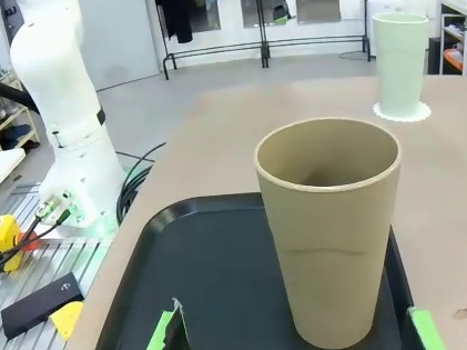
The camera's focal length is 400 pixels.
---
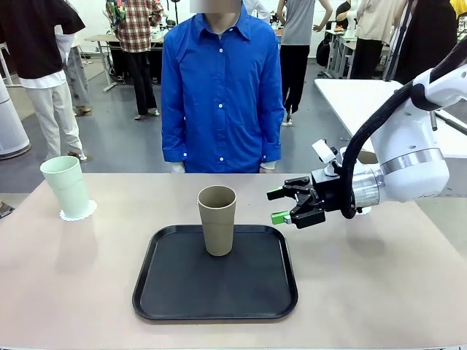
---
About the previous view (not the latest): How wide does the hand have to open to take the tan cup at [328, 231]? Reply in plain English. Side to side, the width of the tan cup at [328, 231] is about 7.1 centimeters.
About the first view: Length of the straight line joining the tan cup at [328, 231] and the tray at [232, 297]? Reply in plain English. The tray at [232, 297] lies at a distance from the tan cup at [328, 231] of about 16.6 centimeters.
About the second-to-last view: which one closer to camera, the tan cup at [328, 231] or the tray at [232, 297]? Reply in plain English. Depth-wise, of the tan cup at [328, 231] and the tray at [232, 297], the nearer is the tan cup.
